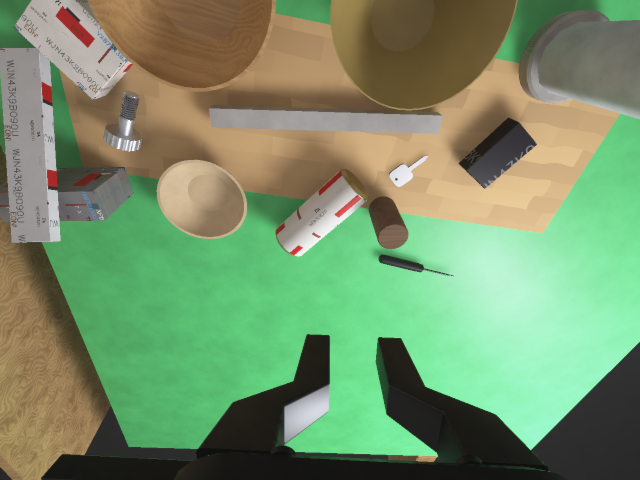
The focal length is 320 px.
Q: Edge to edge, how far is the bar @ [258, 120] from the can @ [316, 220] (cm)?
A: 4.8
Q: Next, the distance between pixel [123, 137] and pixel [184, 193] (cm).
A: 9.7
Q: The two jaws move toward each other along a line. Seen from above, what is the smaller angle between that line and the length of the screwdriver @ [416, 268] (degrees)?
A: 16
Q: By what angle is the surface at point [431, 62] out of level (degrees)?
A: 59
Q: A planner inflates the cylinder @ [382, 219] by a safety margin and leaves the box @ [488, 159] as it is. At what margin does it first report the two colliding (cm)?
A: 9.8
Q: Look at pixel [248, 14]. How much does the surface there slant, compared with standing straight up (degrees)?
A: 43
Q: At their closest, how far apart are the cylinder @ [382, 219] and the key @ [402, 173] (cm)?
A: 2.0
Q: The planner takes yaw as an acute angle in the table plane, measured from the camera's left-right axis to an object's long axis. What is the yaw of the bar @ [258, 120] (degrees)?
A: 2
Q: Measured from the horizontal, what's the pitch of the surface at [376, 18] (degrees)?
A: 2
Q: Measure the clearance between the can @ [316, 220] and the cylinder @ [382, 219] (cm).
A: 2.1
